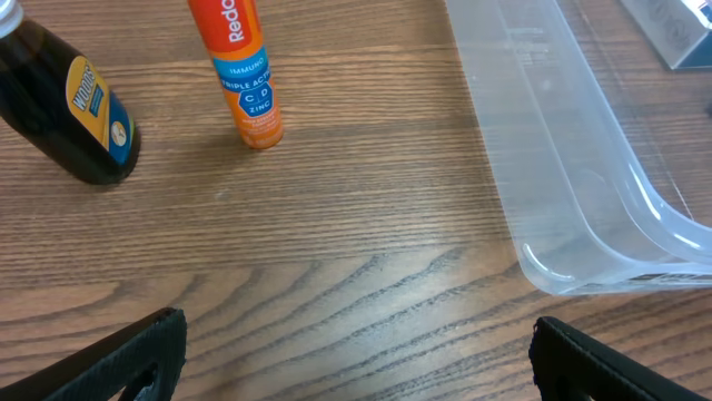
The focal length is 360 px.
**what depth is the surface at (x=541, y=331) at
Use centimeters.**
9.1 centimeters

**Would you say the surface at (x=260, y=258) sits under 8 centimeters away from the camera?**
no

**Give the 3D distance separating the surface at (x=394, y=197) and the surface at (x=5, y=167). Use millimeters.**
236 millimeters

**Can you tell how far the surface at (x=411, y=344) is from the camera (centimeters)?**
17.8 centimeters

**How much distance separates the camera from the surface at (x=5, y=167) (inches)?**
8.5 inches

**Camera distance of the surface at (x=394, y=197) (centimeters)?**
21.5 centimeters

